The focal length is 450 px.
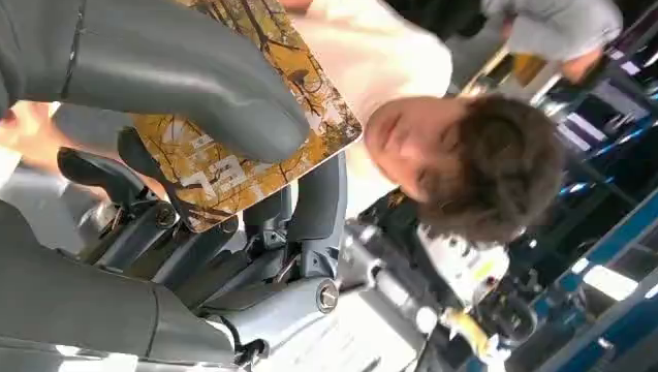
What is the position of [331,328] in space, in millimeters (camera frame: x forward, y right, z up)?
(6605, 21, -2111)

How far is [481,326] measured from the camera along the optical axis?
181.7 cm

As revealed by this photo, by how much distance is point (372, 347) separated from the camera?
6.461m

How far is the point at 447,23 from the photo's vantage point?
6.956ft

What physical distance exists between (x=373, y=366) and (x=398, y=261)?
5062 millimetres

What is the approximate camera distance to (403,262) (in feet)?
6.229

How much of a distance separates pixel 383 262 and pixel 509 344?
0.589 metres

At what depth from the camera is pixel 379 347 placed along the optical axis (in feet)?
21.151

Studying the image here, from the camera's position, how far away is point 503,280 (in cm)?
183.4

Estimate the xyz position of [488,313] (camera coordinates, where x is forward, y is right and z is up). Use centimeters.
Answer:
(182.2, 63.3, -51.2)

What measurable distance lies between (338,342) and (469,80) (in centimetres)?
514.3

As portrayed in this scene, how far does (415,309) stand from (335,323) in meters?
5.092

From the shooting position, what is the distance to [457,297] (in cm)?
176.1

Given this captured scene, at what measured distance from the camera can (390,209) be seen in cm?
188.3

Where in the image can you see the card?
(280, 45)
